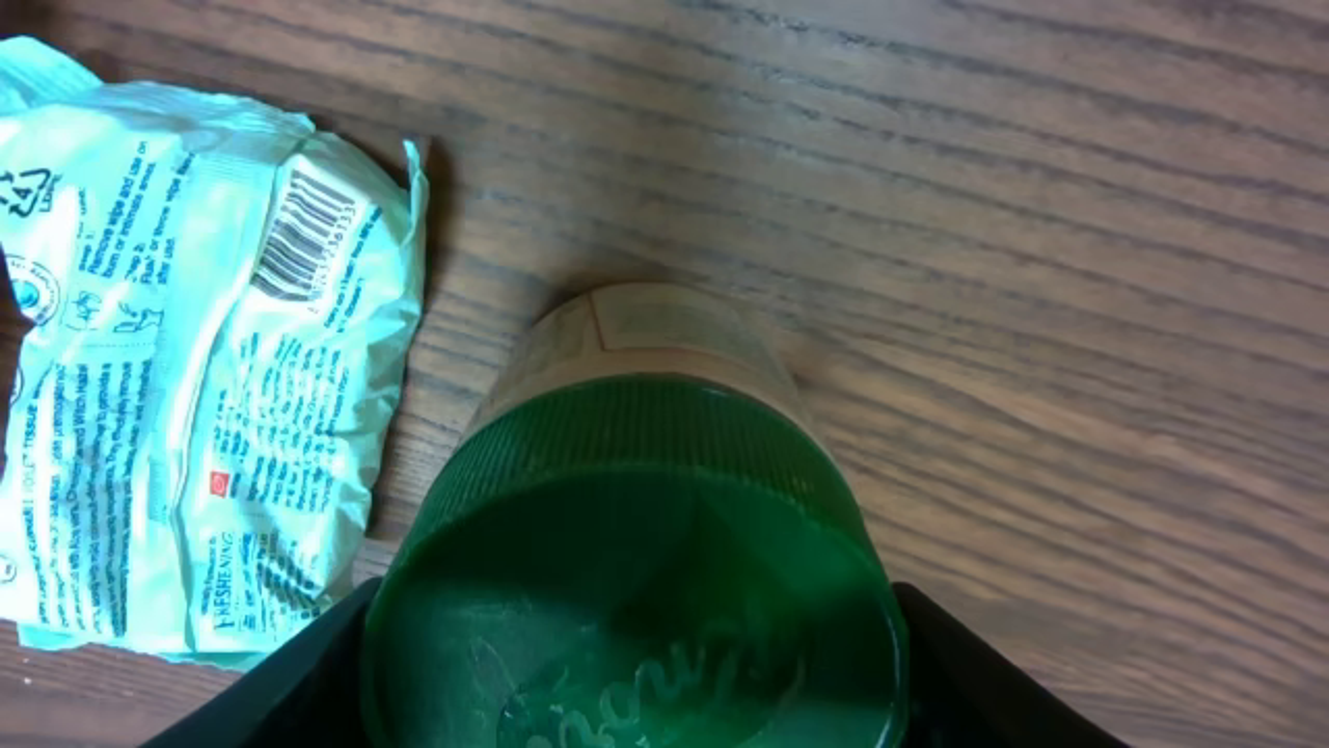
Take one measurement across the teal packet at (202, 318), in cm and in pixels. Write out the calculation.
True size ≈ 11.4 cm
Opposite edges: (184, 657), (215, 97)
Size in the image = √((215 − 184)² + (657 − 97)²) = 561 px
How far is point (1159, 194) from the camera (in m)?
0.14
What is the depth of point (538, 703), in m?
0.07
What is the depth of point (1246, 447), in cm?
16.1
